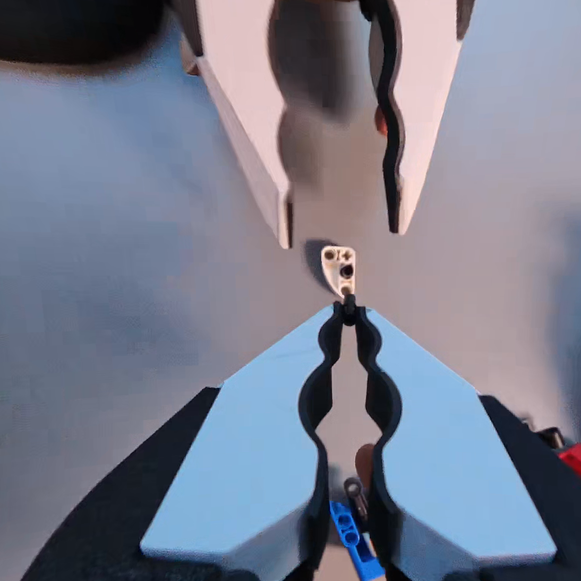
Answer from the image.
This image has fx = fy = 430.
Input: Quick one: depth of the surface at [275, 116]? Reply in plain English.
Output: From the viewpoint of this photo, the surface at [275, 116] is 14.6 cm away.
Input: Quick one: depth of the surface at [569, 107]? Reply in plain English.
Output: From the viewpoint of this photo, the surface at [569, 107] is 21.0 cm away.
Input: Quick one: depth of the surface at [539, 102]? Reply in plain English.
Output: From the viewpoint of this photo, the surface at [539, 102] is 21.1 cm away.
Input: Quick one: depth of the surface at [1, 244]? Reply in plain English.
Output: From the viewpoint of this photo, the surface at [1, 244] is 21.3 cm away.
Input: Quick one: depth of the surface at [238, 555]? Reply in plain English.
Output: From the viewpoint of this photo, the surface at [238, 555] is 6.0 cm away.
Input: Quick one: depth of the surface at [433, 20]? Reply in plain English.
Output: From the viewpoint of this photo, the surface at [433, 20] is 13.8 cm away.
Input: Estimate how far the surface at [275, 116] lies from the surface at [1, 244] in the physical scene. Reply in plain English.
Output: Straight-line distance, the surface at [1, 244] to the surface at [275, 116]: 14.2 cm.
